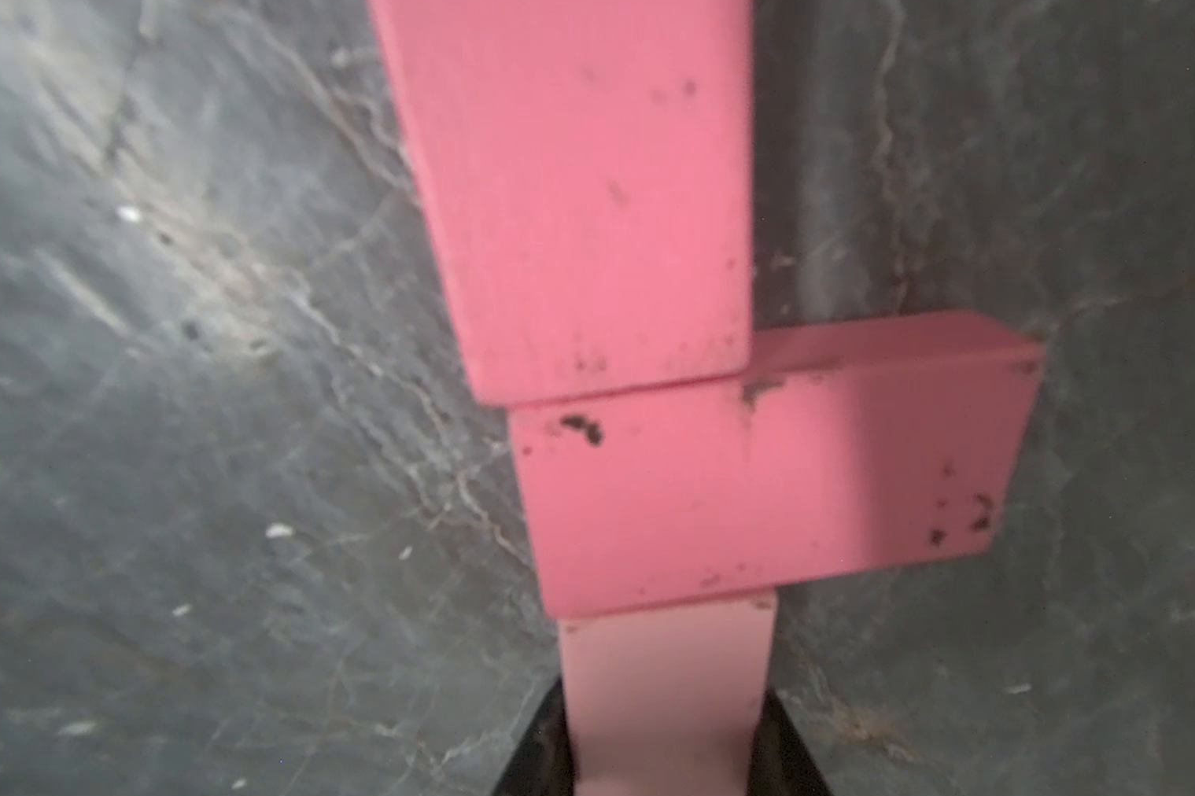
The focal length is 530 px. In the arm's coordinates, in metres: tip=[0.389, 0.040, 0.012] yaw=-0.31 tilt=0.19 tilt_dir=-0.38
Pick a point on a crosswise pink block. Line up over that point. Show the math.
Crosswise pink block: at (762, 478)
Where the gripper would land: (669, 714)
Error right in the image ≈ 0.007 m
Error up in the image ≈ 0.056 m
Image right, in the arm's axes = (cos(yaw), sin(yaw)) = (cos(-0.31), sin(-0.31)) = (0.952, -0.305)
Image up, in the arm's axes = (-sin(yaw), cos(yaw)) = (0.305, 0.952)
Move = error right · image right + error up · image up = 0.007 · (0.952, -0.305) + 0.056 · (0.305, 0.952) = (0.024, 0.051) m
Target = tip + move = (0.389, 0.040) + (0.024, 0.051) = (0.413, 0.091) m
Distance to move = √(0.024² + 0.051²) = 0.056 m
Lined up before moving (within 0.02 m)? 0.056 ≥ 0.02, so no
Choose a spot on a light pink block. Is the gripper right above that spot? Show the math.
Light pink block: at (665, 698)
Where the gripper would land: (669, 714)
Error right in the image ≈ -0.003 m
Error up in the image ≈ 0.020 m
Image right, in the arm's axes = (cos(yaw), sin(yaw)) = (cos(-0.31), sin(-0.31)) = (0.952, -0.305)
Image up, in the arm's axes = (-sin(yaw), cos(yaw)) = (0.305, 0.952)
Move = error right · image right + error up · image up = -0.003 · (0.952, -0.305) + 0.020 · (0.305, 0.952) = (0.003, 0.020) m
Target = tip + move = (0.389, 0.040) + (0.003, 0.020) = (0.392, 0.060) m
Distance to move = √(0.003² + 0.020²) = 0.02022 m
Lined up (within 0.02 m)? 0.02022 ≥ 0.02, so no
